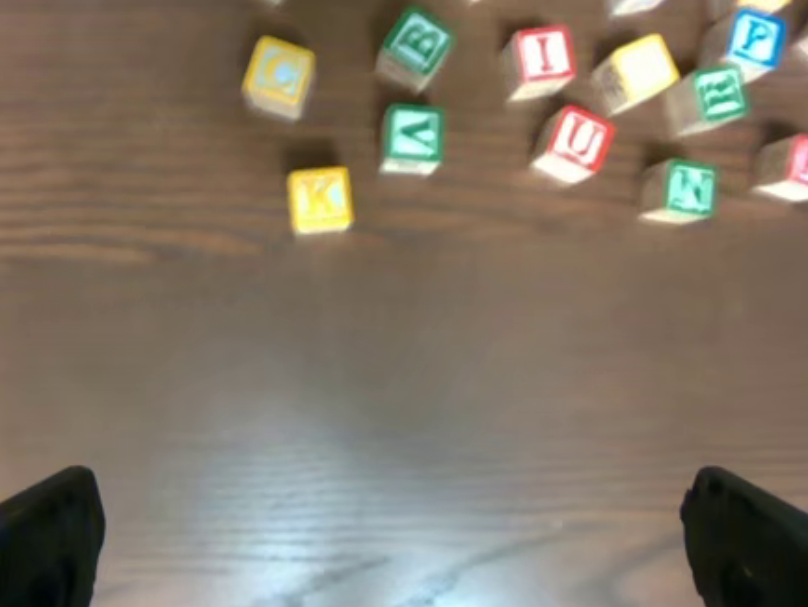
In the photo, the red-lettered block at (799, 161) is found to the right of the gripper.
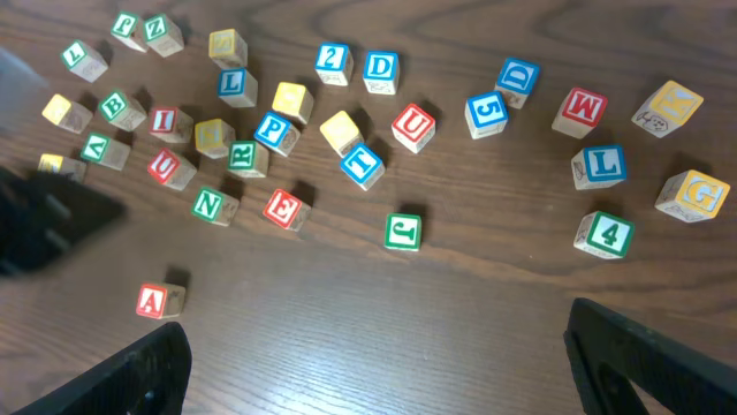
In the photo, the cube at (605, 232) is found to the right of the gripper.
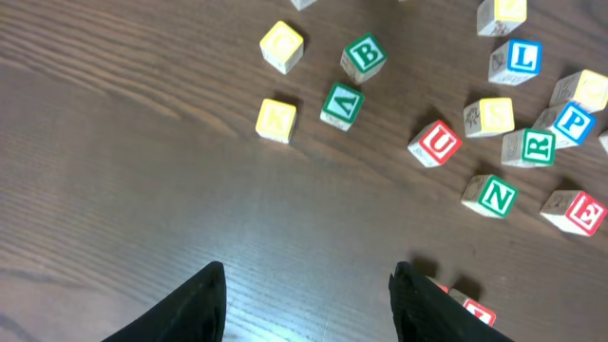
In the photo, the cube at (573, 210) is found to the right of the gripper.
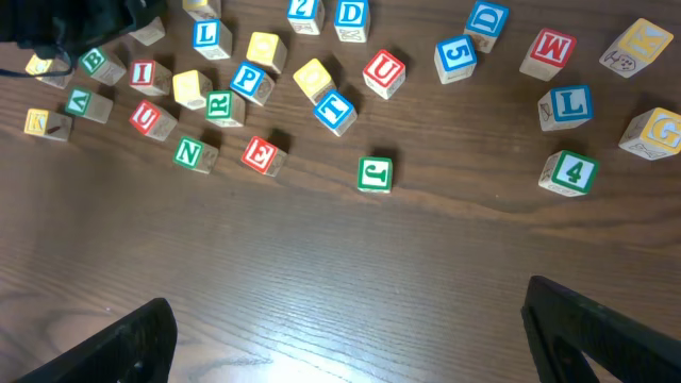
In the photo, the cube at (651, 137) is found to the right of the gripper.
